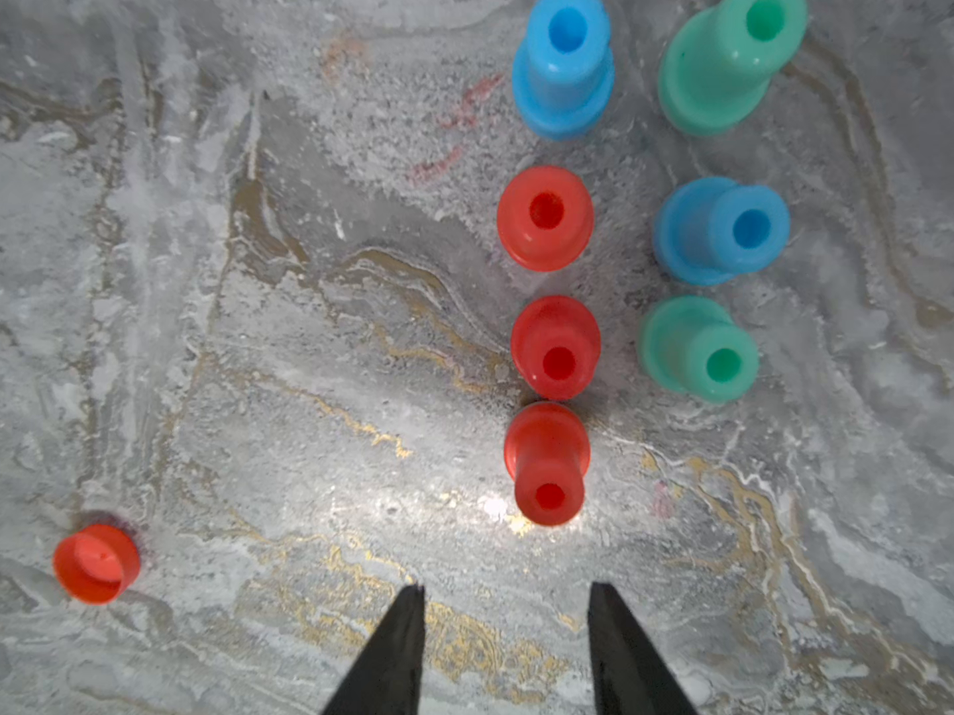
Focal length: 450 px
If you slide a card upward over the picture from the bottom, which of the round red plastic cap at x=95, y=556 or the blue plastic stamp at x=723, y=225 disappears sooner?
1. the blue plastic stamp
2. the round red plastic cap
2
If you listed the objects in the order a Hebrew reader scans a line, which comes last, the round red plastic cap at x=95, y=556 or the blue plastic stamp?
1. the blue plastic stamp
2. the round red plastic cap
2
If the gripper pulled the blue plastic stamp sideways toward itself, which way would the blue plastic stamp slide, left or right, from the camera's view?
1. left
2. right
1
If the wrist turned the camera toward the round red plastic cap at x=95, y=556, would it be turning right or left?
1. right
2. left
2
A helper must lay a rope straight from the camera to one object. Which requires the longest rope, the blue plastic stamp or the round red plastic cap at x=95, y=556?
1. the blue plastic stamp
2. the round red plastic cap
2
